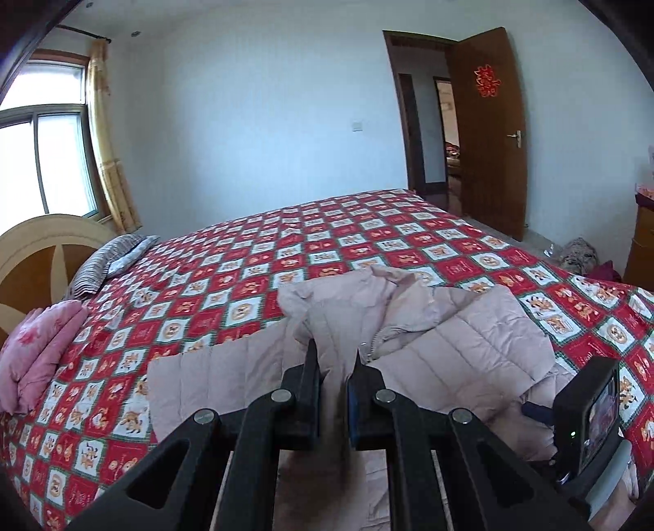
How far from the camera would you say the spot at pixel x=478, y=89 is? Reply in plain English. Answer: The spot at pixel x=478, y=89 lies at roughly 5.1 feet from the camera.
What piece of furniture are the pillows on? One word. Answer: bed
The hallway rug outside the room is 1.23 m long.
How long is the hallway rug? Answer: 1.23 m
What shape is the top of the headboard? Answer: curved, like an arch
Tell me if the spot at pixel x=270, y=72 is beyond 3 feet from the camera. (Y/N) Answer: Y
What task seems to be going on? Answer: The gripper seems to be handling or folding a puffy jacket.
Camera-wise, the red patterned bedspread @ x=368, y=245 or the spot at pixel x=298, y=126, which is closer? Reply in plain English. Answer: Between the red patterned bedspread @ x=368, y=245 and the spot at pixel x=298, y=126, the one closer to the camera is the red patterned bedspread @ x=368, y=245.
From where the camera is, is the spot at pixel x=247, y=219 the more distant one compared to the spot at pixel x=321, y=108? (Y/N) Answer: N
